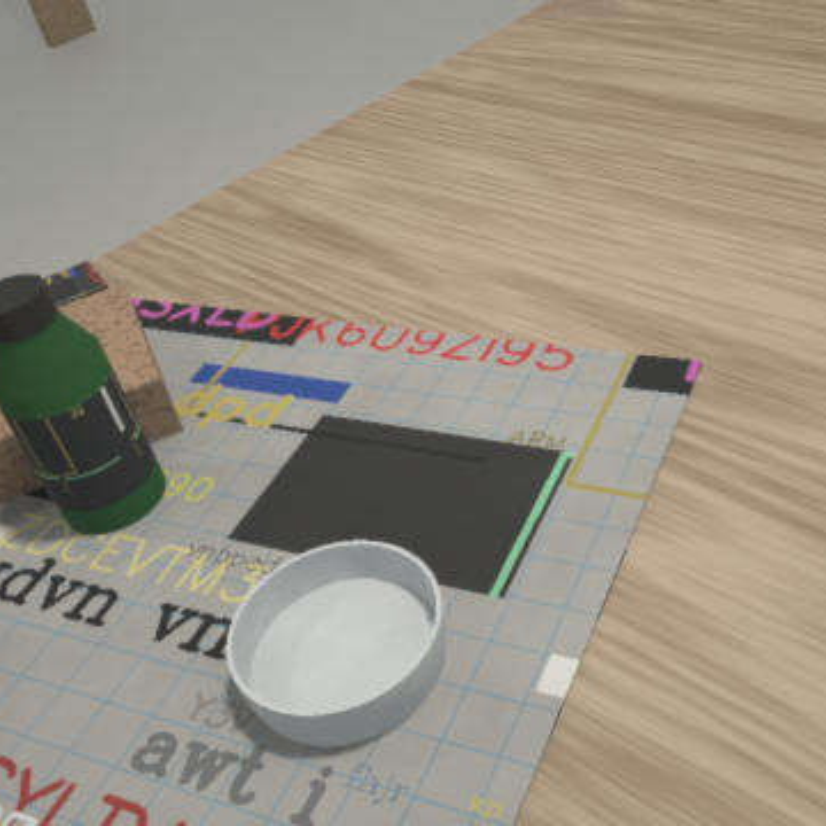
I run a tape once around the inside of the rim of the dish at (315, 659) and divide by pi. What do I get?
7.5 centimeters
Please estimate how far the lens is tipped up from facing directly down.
53°
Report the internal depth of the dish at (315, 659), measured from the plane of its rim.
1.8 centimeters
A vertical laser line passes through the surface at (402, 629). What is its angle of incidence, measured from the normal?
0°
